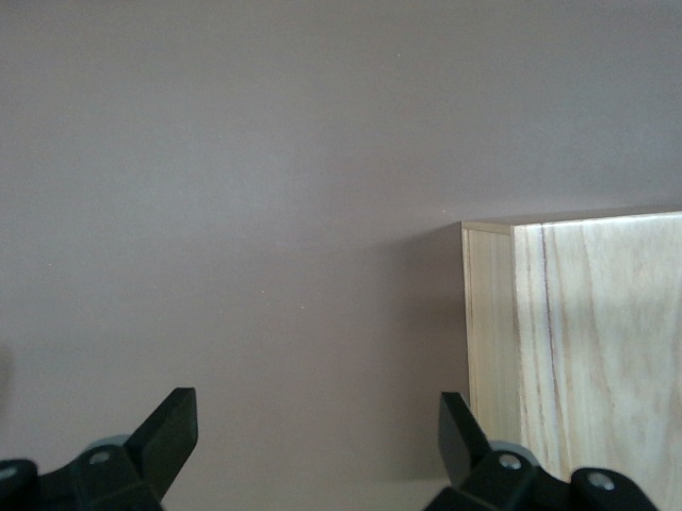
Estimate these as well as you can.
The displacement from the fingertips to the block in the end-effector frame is 24.3 centimeters to the right, 0.6 centimeters up and 25.4 centimeters forward.
